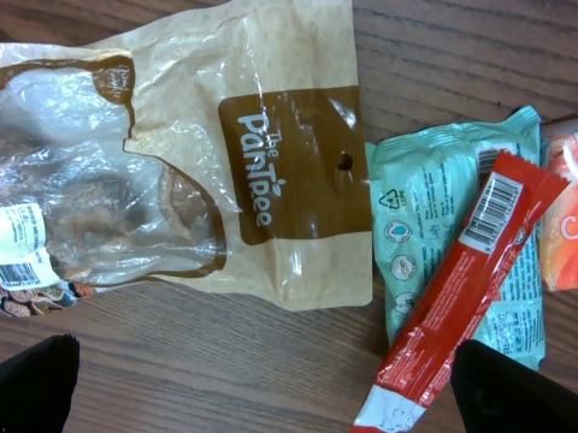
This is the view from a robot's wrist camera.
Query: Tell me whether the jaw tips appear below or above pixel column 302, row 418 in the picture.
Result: above
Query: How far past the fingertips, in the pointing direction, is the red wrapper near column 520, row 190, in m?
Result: 0.081 m
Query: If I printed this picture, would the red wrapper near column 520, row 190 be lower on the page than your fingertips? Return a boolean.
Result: false
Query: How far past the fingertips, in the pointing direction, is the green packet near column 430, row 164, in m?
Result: 0.098 m
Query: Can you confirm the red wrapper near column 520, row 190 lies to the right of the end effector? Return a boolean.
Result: true
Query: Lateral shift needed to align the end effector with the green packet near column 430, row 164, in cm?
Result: right by 7.3 cm
